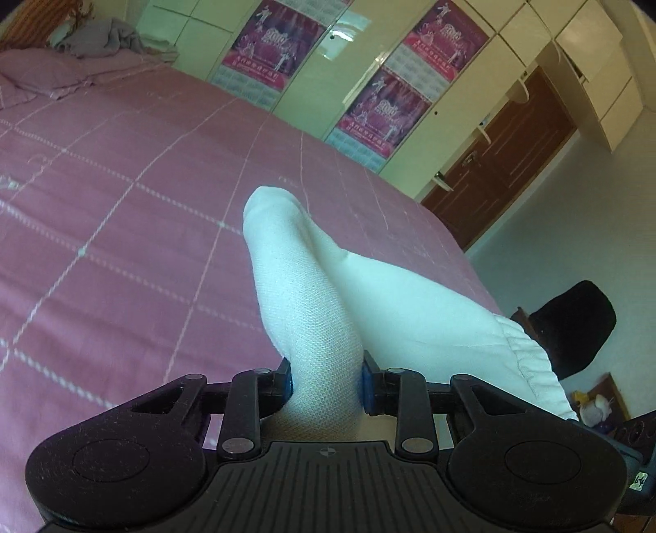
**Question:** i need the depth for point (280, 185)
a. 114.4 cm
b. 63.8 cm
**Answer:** b.

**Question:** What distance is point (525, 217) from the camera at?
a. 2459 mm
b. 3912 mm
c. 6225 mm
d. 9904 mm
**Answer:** a.

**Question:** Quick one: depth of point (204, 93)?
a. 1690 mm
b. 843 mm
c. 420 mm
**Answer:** b.

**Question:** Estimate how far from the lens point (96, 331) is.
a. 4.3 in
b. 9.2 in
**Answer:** b.

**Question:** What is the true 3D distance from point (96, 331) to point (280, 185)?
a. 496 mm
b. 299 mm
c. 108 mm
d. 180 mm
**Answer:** a.

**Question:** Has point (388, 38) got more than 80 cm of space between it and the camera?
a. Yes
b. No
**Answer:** a.

